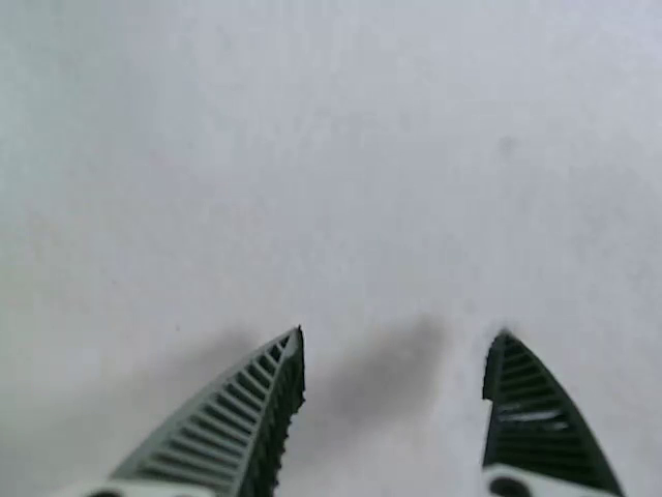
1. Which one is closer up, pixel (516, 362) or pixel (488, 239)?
Pixel (516, 362).
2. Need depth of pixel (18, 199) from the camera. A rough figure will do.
Approx. 14 cm.
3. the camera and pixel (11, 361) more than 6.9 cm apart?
Yes.
